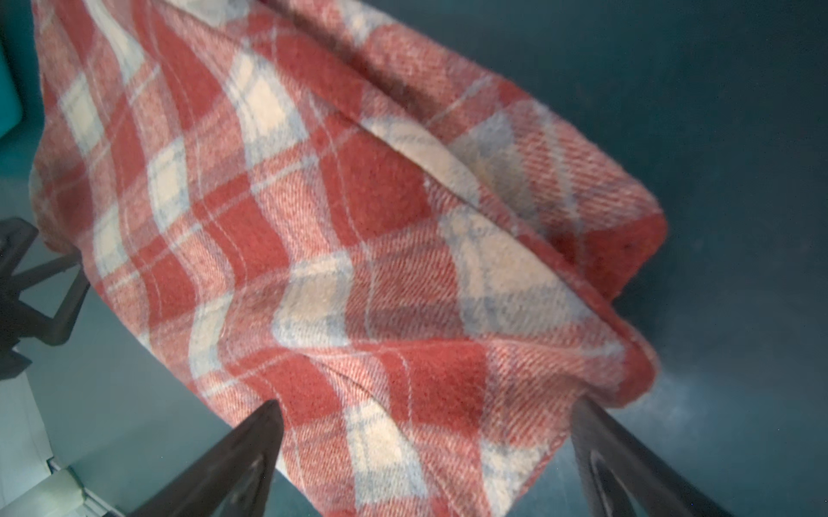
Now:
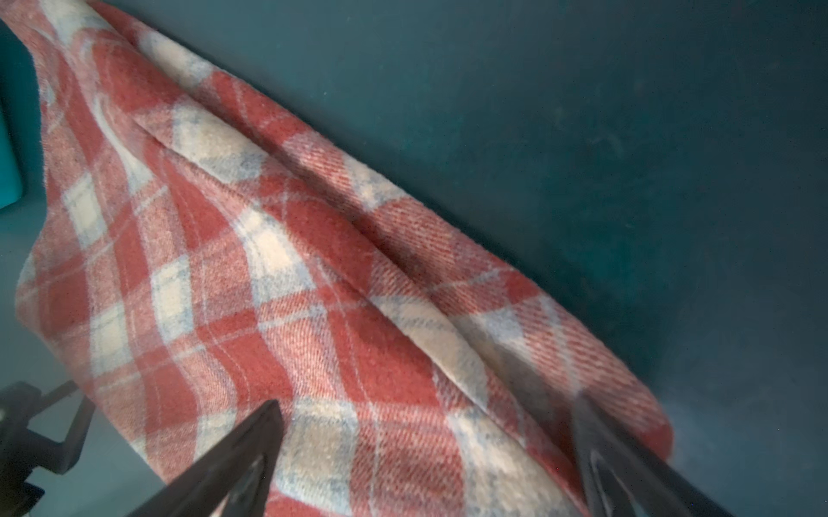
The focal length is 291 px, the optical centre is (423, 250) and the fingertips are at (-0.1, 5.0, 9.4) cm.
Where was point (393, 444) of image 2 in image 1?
[388, 275]
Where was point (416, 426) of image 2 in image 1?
[409, 250]
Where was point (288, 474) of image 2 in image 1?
[284, 322]
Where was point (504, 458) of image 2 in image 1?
[496, 246]
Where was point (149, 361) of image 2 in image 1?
[145, 257]
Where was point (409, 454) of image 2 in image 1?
[404, 278]
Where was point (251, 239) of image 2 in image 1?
[244, 101]
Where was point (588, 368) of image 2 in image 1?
[580, 163]
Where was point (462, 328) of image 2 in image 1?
[455, 152]
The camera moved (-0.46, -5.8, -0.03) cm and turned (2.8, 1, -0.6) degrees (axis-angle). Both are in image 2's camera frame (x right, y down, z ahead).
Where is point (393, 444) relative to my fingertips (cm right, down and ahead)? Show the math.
Match in image 1: (388, 275)
Lens distortion: small
Corrected for the turn = (388, 275) rotated by (-2.8, -1, 0.6) degrees = (382, 289)
Disparity in y = 289 - 444 = -155 px
Pixels from centre = 289 - 250 = 39 px
Depth = (focal length * move down - pixels from centre * move ahead) / disparity = (291 * (-5.8) - 39 * (-0.03)) / (-155) = (-1687.8 - (-1.17)) / (-155) = -1686.63 / (-155) = 10.9 cm
Right of the camera ≈ -1.1 cm
Down from the camera ≈ 6.8 cm
Offset = (right, down, depth) - fingertips = (-1.1, 6.8, 10.9) - (-0.1, 5.0, 9.4) = (-1.0, 1.8, 1.5) cm
Between the fingers? no
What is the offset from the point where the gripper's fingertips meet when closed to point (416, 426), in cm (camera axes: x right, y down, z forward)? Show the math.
Match in image 1: (409, 250)
Lens distortion: small
Corrected for the turn = (409, 250) rotated by (-2.8, -1, 0.6) degrees = (404, 264)
Disparity in y = 264 - 426 = -162 px
Pixels from centre = 264 - 250 = 14 px
Depth = (focal length * move down - pixels from centre * move ahead) / disparity = (291 * (-5.8) - 14 * (-0.03)) / (-162) = (-1687.8 - (-0.42)) / (-162) = -1687.38 / (-162) = 10.4 cm
Right of the camera ≈ -0.3 cm
Down from the camera ≈ 5.9 cm
Offset = (right, down, depth) - fingertips = (-0.3, 5.9, 10.4) - (-0.1, 5.0, 9.4) = (-0.2, 0.9, 1.0) cm
Between the fingers? maybe
